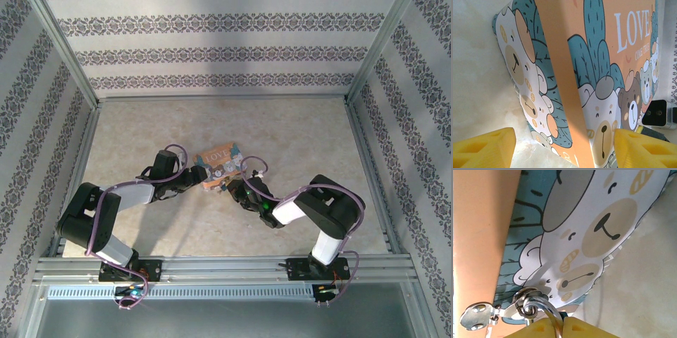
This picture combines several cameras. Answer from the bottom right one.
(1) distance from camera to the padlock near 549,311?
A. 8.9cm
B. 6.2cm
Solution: A
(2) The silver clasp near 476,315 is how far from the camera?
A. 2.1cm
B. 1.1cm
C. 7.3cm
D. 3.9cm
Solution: C
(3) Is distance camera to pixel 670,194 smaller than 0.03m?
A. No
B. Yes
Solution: A
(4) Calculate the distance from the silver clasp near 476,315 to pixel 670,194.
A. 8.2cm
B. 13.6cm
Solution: A
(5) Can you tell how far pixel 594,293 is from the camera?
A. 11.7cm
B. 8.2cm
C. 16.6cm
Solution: A
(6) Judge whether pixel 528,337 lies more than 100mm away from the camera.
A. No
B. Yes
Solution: A
